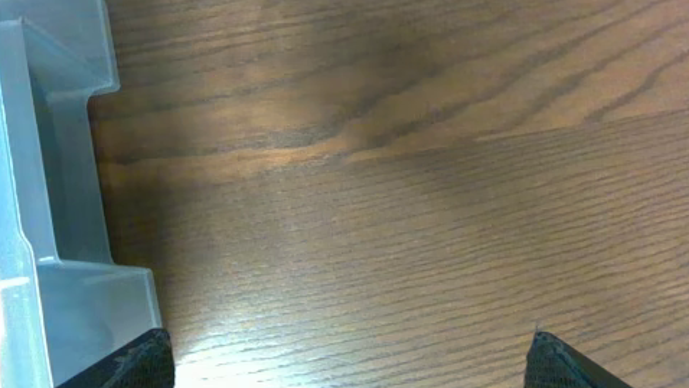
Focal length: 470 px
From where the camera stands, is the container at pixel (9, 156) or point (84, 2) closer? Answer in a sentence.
That would be the container at pixel (9, 156).
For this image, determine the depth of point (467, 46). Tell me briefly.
About 0.27 meters from the camera.
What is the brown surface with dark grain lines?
It is a wooden surface, such as a tabletop.
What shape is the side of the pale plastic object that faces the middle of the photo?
It is stepped, with a recess between two parts that stick out.
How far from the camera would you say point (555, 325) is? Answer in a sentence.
The camera is 0.26 meters from point (555, 325).
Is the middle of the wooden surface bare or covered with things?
bare
